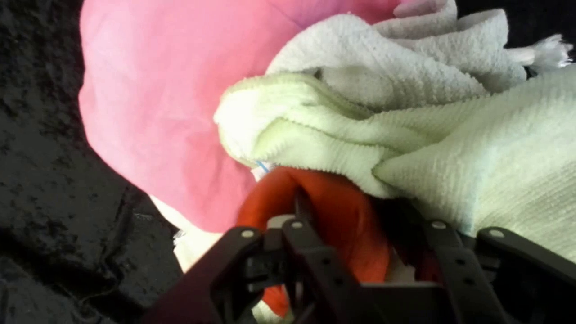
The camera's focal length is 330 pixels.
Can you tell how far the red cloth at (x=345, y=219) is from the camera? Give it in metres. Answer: 0.131
